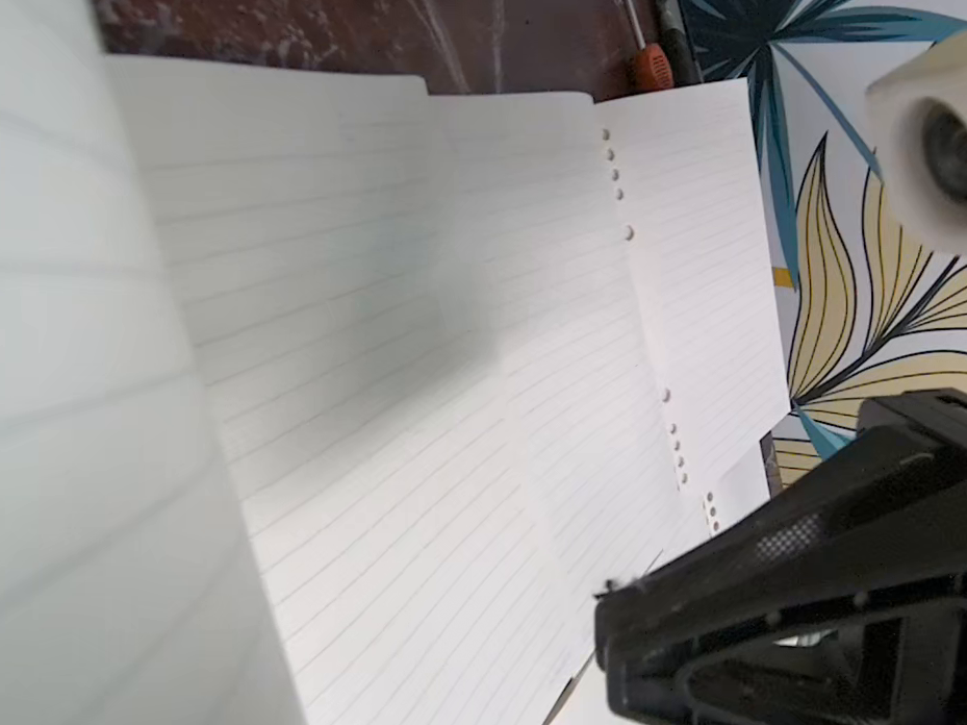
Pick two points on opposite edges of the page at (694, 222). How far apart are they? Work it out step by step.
Actual size ≈ 21.3 cm
Edge pixels: (668, 91), (741, 456)
Apparent size = sqrt((741 - 668)^2 + (456 - 91)^2) = 372 px
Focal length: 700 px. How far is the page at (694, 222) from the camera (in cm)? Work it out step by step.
Distance = focal length * actual size / apparent size = 700 * 21.3 / 372 = 40.1 cm
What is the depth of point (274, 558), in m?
0.170
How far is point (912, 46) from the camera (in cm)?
51.8
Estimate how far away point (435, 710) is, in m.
0.213
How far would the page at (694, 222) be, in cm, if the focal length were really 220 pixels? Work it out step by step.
Distance = focal length * actual size / apparent size = 220 * 21.3 / 372 = 12.6 cm
